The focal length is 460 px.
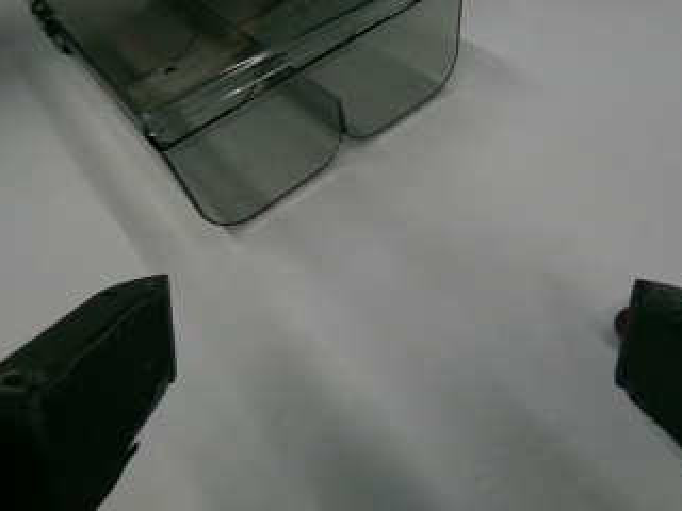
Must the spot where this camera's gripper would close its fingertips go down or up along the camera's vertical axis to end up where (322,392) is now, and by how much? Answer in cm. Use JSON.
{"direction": "down", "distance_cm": 3.2}

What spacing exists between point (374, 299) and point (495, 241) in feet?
0.14

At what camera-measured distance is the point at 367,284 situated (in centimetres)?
14.8

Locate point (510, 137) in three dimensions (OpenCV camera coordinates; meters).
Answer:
(0.064, -0.045, 0.175)

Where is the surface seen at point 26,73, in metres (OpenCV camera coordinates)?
(-0.173, -0.100, 0.255)

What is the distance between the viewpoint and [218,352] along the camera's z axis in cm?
14.1

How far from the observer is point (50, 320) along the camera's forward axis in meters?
0.16

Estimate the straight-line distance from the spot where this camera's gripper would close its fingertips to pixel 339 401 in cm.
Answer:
3.8

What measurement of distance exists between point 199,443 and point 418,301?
0.244ft

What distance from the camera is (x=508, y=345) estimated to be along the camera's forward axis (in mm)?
129

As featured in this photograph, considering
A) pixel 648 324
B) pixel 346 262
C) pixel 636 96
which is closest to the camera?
pixel 648 324

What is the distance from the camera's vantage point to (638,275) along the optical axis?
136 millimetres

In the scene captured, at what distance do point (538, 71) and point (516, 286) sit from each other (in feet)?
0.36

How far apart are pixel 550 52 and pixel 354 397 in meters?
0.17

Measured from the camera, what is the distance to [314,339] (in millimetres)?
139

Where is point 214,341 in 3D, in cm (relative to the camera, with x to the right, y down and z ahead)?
(-3.9, 2.7, 14.3)

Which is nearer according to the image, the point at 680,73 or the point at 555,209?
the point at 555,209

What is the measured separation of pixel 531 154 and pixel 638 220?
1.68 inches

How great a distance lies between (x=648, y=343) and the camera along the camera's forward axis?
7.6 centimetres

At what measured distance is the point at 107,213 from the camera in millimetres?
182

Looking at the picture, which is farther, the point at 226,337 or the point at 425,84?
the point at 425,84

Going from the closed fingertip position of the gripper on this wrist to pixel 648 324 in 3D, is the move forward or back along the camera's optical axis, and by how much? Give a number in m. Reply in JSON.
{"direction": "back", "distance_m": 0.038}

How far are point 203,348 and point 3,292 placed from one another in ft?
0.28

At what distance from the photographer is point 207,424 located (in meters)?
0.13

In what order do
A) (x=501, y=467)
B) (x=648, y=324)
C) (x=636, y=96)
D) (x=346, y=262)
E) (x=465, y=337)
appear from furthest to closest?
(x=636, y=96), (x=346, y=262), (x=465, y=337), (x=501, y=467), (x=648, y=324)

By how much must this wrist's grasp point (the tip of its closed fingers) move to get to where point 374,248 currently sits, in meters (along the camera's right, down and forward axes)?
(0.001, -0.009, 0.043)

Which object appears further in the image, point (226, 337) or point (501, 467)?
point (226, 337)
